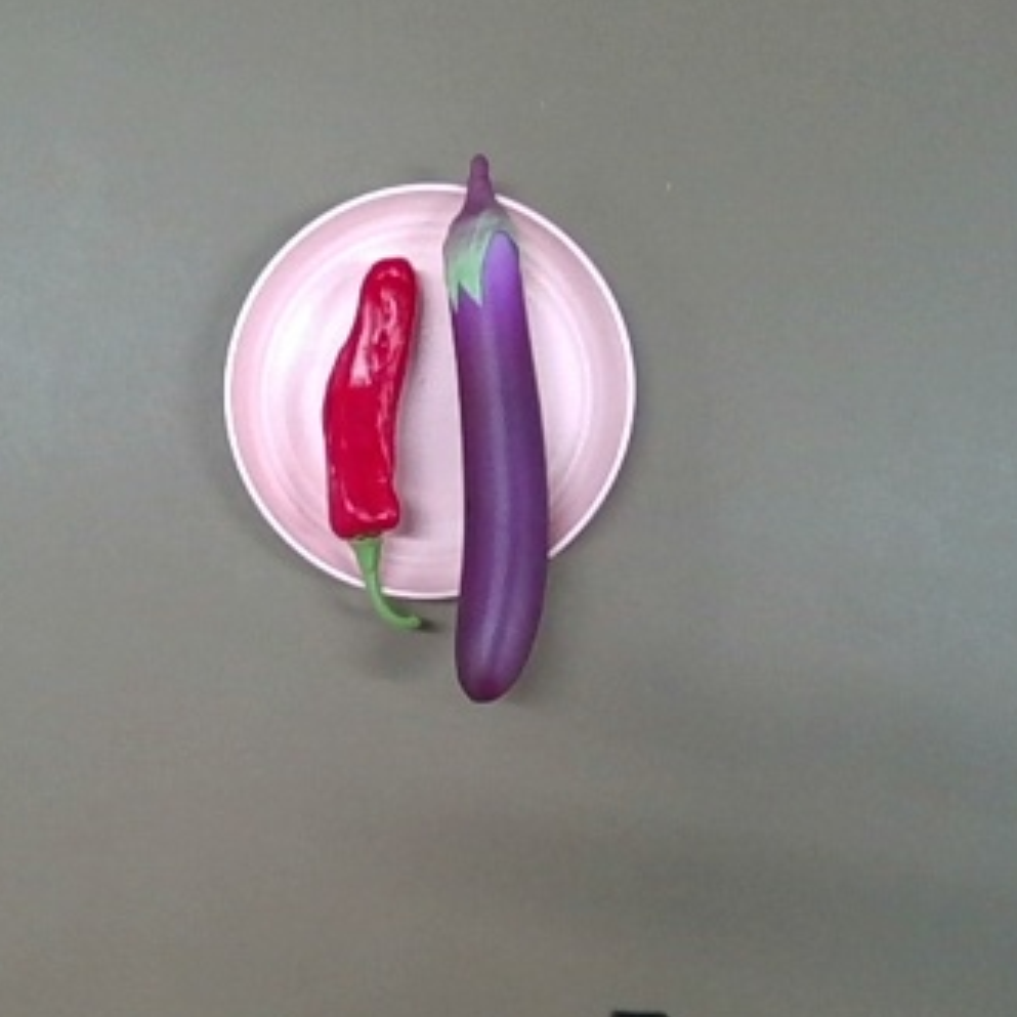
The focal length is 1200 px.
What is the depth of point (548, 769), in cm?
62.1
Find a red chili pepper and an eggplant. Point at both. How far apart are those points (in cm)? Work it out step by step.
Red chili pepper: at (367, 379), depth ~ 56.5 cm
Eggplant: at (502, 456), depth ~ 54.5 cm
Offset across the image ~ 7.3 cm
Depth offset = 56.5 - 54.5 = 2.0 cm
Total distance = sqrt(offset across the image**2 + depth offset**2) = sqrt(7.3**2 + 2.0**2) = 7.6 cm
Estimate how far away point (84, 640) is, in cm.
62.1
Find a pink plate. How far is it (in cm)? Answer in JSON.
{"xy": [299, 311], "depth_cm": 59.3}
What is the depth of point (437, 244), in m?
0.589
